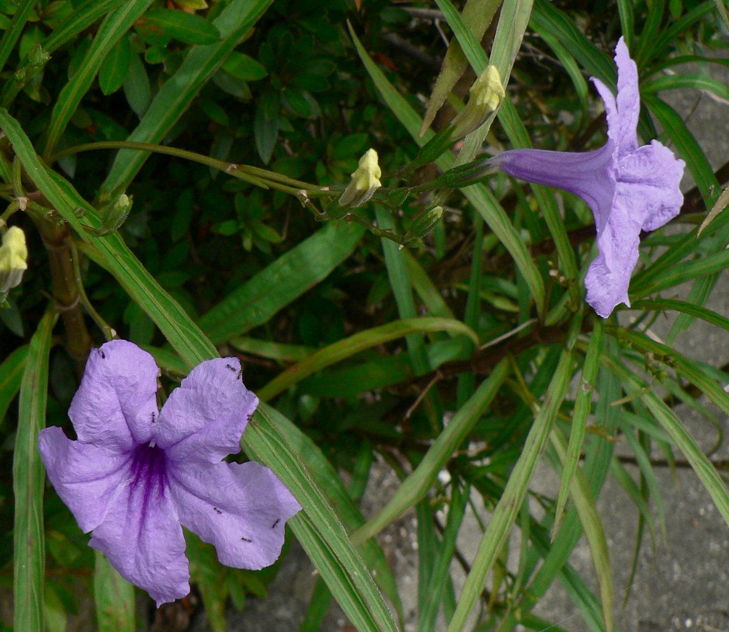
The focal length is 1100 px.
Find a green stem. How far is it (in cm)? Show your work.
Position in the image: (212, 163)
Opposite edges: (51, 156), (331, 193)
Apparent size = √((331 − 51)² + (193 − 156)²) = 282 px
True size ≈ 5.2 cm
Depth = focal length × true size / apparent size = 1100 × 5.2 / 282 = 20.3 cm
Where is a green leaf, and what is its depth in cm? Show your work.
Position in the image: (469, 192)
Opposite edges: (349, 28), (544, 307)
Apparent size = √((544 − 349)² + (307 − 28)²) = 340 px
True size ≈ 7.6 cm
Depth = focal length × true size / apparent size = 1100 × 7.6 / 340 = 24.6 cm
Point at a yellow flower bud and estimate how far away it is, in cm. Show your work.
Position in the image: (480, 103)
Opposite edges: (454, 139), (498, 68)
Apparent size = √((498 − 454)² + (139 − 68)²) = 84 px
True size ≈ 1.4 cm
Depth = focal length × true size / apparent size = 1100 × 1.4 / 84 = 18.3 cm
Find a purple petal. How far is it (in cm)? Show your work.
Position in the image: (146, 541)
Opposite edges: (123, 487), (171, 601)
Apparent size = √((171 − 123)² + (601 − 487)²) = 124 px
True size ≈ 2.1 cm
Depth = focal length × true size / apparent size = 1100 × 2.1 / 124 = 18.6 cm
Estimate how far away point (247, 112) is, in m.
0.263
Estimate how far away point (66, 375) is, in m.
0.280
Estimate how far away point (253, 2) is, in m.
0.221
